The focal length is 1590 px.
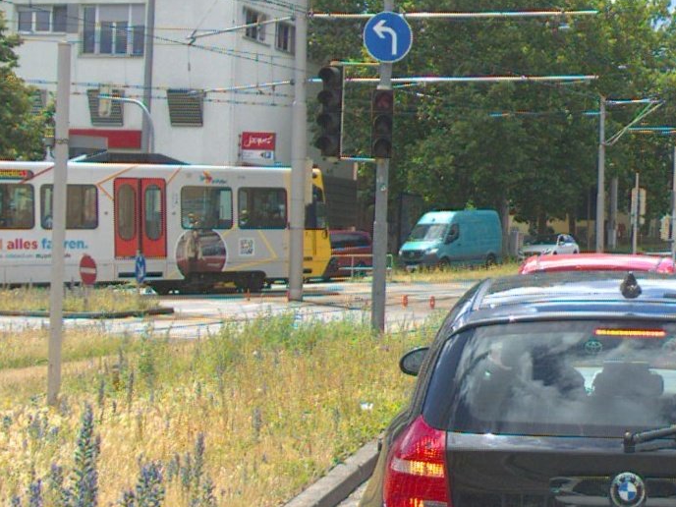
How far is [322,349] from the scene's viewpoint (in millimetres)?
15388

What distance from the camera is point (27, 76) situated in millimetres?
73158

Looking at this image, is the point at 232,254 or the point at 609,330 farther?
the point at 232,254

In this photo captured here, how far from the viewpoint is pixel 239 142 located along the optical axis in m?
70.0

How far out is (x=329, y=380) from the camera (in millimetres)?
13403

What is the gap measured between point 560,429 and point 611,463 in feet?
1.05

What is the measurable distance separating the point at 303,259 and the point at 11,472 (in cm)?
3122

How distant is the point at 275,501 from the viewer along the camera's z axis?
877 centimetres

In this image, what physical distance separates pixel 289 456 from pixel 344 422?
1766 millimetres

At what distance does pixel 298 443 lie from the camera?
1076 cm

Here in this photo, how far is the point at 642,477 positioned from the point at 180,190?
4066 centimetres

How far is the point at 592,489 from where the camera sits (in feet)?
14.3

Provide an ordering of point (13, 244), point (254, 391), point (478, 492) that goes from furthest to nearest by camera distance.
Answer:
point (13, 244)
point (254, 391)
point (478, 492)

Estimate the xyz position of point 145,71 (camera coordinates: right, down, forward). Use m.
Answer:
(-8.27, -7.61, 71.18)

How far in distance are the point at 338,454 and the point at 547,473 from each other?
6247 mm

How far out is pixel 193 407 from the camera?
41.4 ft

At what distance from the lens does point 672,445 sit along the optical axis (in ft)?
14.4

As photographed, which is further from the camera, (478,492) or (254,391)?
(254,391)

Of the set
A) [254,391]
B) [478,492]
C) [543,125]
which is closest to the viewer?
[478,492]

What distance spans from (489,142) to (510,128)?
1339 mm

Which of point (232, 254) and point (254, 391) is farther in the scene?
point (232, 254)

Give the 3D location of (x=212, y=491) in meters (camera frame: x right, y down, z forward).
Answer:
(-0.63, 1.16, 8.32)

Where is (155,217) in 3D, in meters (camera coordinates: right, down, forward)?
(-4.88, -0.93, 44.12)
